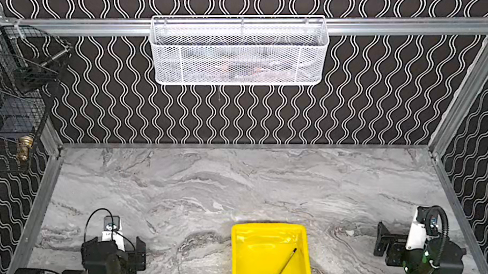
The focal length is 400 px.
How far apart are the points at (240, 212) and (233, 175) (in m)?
0.134
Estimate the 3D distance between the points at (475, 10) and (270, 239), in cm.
72.4
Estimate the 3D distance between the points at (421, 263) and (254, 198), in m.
0.482
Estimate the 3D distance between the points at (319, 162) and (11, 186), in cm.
85.2
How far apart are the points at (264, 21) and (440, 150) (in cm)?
69.9
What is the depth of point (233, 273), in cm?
88.5
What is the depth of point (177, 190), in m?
1.128
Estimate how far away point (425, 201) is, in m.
1.119
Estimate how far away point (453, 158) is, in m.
1.190
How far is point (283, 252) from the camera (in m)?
0.995
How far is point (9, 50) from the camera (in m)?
0.966
